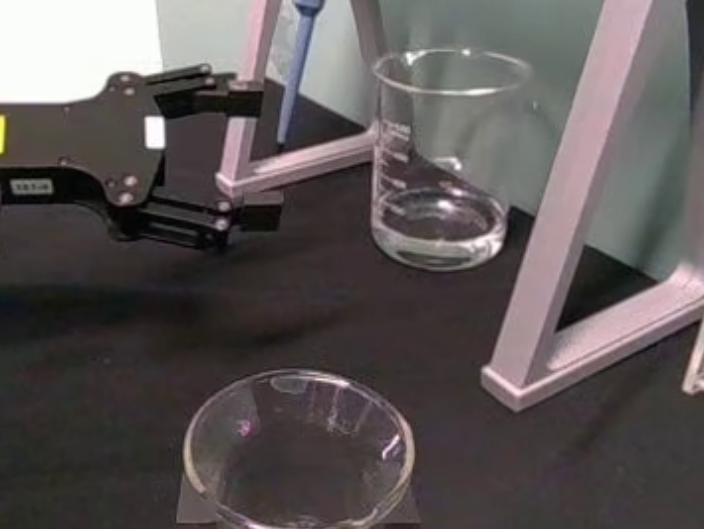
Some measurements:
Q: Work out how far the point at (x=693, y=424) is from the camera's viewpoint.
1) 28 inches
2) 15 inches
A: 2) 15 inches
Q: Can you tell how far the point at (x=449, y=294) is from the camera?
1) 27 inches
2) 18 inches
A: 2) 18 inches
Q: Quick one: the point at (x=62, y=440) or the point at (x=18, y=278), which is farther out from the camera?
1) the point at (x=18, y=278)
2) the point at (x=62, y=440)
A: 1) the point at (x=18, y=278)
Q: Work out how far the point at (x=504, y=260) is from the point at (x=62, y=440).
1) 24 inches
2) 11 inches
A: 2) 11 inches
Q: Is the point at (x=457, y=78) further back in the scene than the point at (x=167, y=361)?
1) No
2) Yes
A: 2) Yes
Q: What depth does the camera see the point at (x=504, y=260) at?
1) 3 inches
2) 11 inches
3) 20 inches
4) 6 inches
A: 3) 20 inches
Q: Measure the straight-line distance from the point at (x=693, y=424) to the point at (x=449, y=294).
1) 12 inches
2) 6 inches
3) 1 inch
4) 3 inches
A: 2) 6 inches
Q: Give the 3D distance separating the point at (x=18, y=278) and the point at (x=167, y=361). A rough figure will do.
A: 5 inches.
